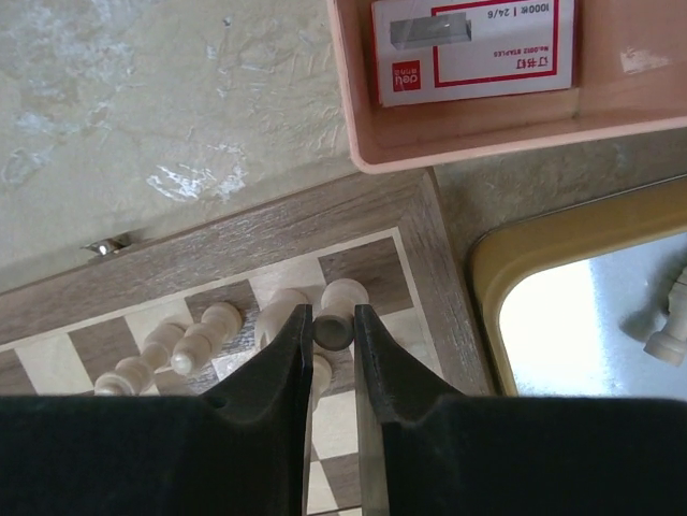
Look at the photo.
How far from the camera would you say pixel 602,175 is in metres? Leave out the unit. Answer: 0.19
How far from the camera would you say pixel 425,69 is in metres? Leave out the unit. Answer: 0.17
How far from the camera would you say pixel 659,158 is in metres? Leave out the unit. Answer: 0.18
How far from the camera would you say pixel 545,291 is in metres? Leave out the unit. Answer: 0.20
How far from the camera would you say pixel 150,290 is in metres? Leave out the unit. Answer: 0.20
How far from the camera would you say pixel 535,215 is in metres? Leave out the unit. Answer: 0.20
